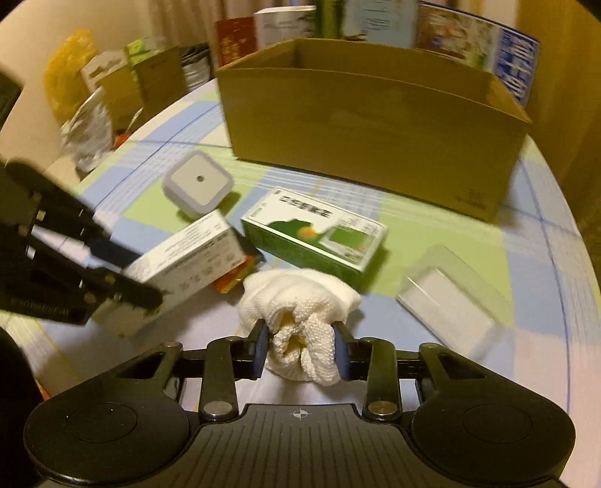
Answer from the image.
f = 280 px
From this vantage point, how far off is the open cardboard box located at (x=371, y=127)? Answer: 0.245 meters
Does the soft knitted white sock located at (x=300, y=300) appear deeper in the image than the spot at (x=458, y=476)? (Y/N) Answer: Y
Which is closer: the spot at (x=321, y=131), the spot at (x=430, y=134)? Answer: The spot at (x=430, y=134)
